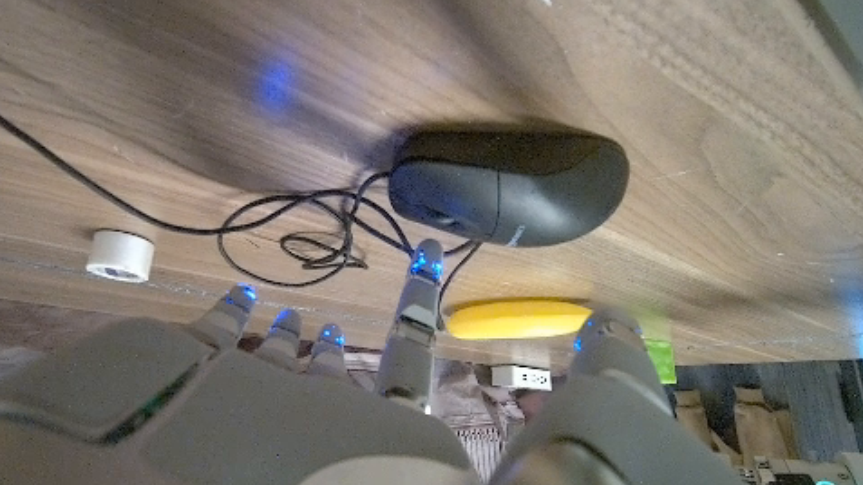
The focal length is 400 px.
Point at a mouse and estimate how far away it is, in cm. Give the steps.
Pixel: (509, 187)
Edges: (389, 191), (626, 185)
Size in the image = √((626 - 389)² + (191 - 185)²) = 237 px
True size ≈ 10.2 cm
Distance = focal length × true size / size in the image = 400 × 10.2 / 237 = 17.2 cm
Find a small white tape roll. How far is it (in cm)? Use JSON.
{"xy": [123, 250], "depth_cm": 29.3}
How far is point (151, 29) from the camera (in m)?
0.128
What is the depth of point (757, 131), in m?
0.155
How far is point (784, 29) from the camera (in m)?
0.115
